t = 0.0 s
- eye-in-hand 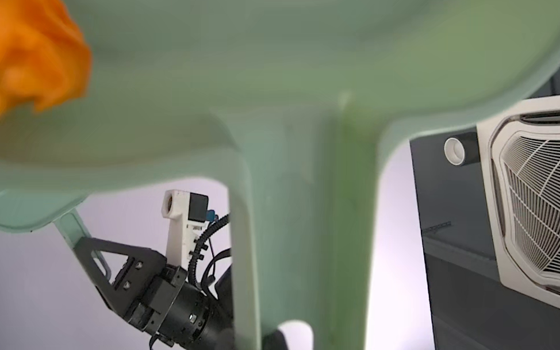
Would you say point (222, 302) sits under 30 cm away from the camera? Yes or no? No.
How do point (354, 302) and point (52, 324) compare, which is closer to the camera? Point (354, 302).
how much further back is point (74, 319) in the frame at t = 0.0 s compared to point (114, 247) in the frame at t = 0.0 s About 35.7 cm.
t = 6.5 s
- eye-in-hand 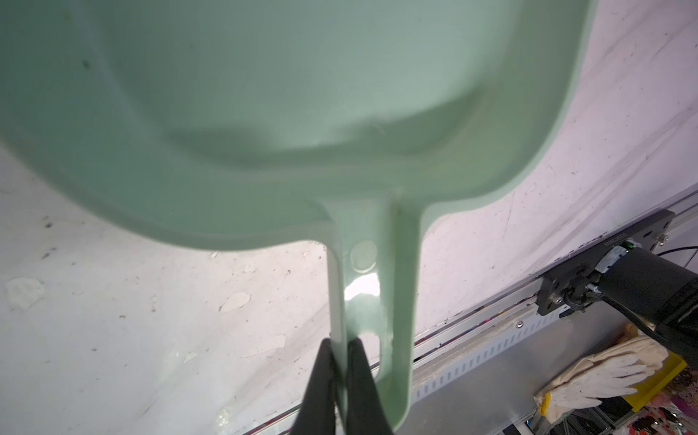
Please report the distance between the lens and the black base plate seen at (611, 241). About 28.8 cm.
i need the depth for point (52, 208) About 9.4 cm.
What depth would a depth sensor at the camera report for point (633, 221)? About 29.2 cm.
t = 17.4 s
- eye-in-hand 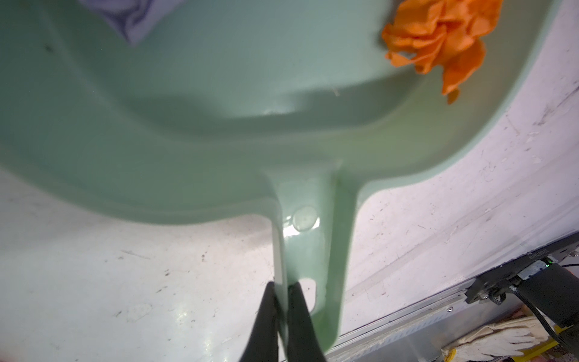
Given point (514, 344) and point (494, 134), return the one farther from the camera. Point (514, 344).
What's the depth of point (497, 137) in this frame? About 12.5 cm.
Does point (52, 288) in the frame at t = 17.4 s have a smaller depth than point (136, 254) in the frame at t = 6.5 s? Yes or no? Yes.
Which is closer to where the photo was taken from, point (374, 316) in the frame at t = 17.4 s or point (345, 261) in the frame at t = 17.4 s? Point (345, 261) in the frame at t = 17.4 s.
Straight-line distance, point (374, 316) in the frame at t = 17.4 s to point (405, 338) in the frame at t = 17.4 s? About 18.7 cm.
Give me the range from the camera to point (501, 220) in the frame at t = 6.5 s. About 19.8 cm.
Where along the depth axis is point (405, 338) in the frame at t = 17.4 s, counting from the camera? About 35.2 cm.
